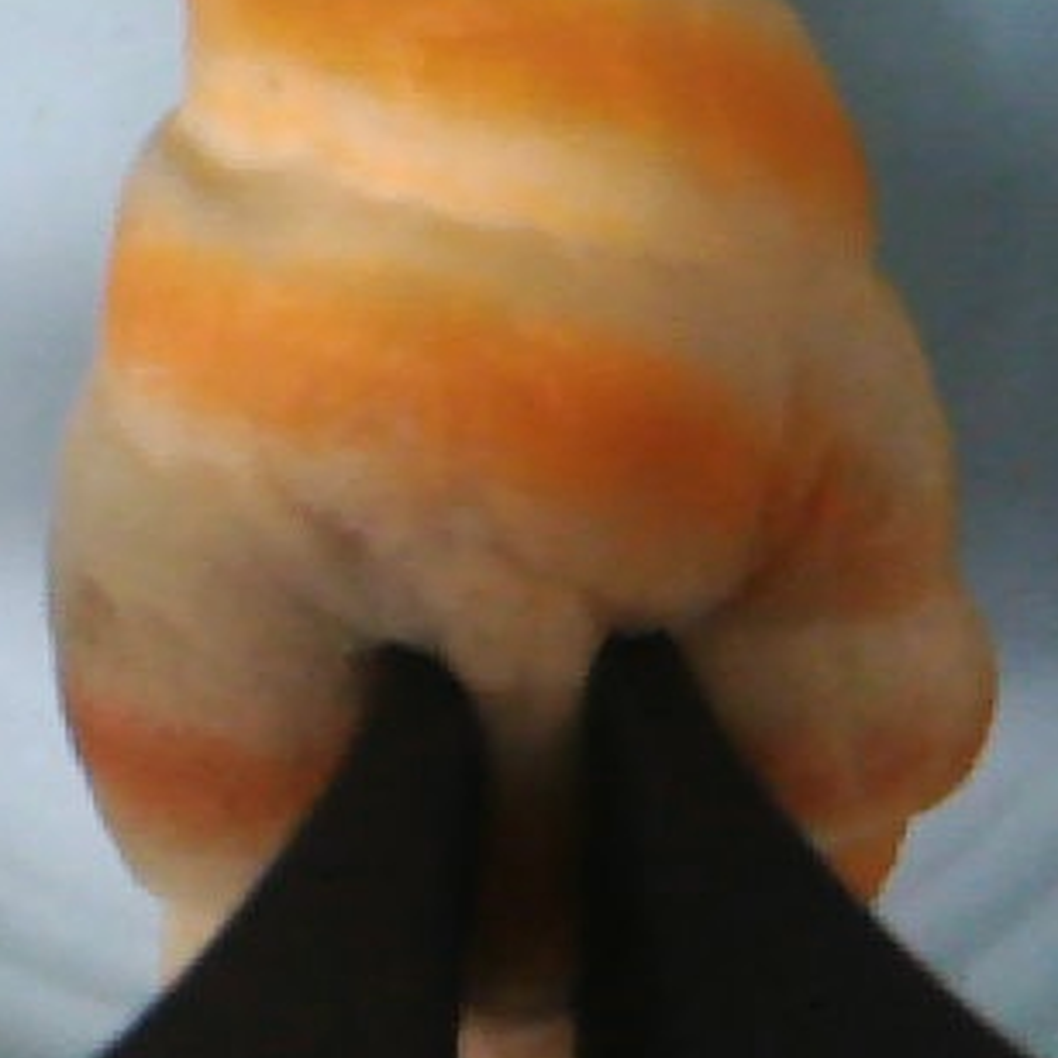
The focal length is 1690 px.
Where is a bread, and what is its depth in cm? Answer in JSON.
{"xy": [508, 356], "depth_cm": 11.9}
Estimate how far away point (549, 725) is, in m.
0.099
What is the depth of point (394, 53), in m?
0.125
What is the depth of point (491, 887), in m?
0.081
